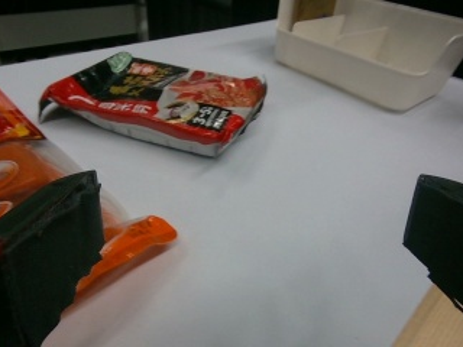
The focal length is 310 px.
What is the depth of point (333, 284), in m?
0.19
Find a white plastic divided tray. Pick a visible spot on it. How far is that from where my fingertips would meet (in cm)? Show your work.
Where the fingertips would meet: pixel (253, 191), depth: about 11.2 cm
White plastic divided tray: pixel (387, 48), depth: about 46.4 cm
Ahead = object depth - fingertip depth = 46.4 - 11.2 = 35.2 cm
Right of the fingertips: about 23.4 cm
Down from the fingertips: about -19.3 cm
Straight-line distance = sqrt(ahead^2 + right^2 + down^2) = sqrt(35.2^2 + 23.4^2 + (-19.3)^2) = 46.5 cm
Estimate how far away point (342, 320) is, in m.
0.17
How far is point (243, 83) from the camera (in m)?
0.32
